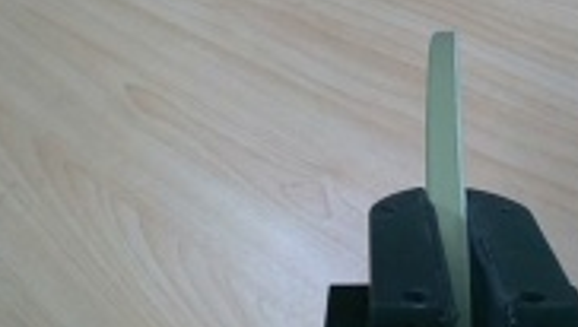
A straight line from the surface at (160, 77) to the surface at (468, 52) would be 17.1 cm long.
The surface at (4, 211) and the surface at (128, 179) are 7.1 cm apart.
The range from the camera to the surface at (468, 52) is 34.3 cm.
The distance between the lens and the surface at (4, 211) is 38.6 cm.
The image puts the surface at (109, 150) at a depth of 38.5 cm.
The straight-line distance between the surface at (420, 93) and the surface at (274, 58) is 8.7 cm.
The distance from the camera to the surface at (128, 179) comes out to 37.0 cm.
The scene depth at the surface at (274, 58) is 38.2 cm.
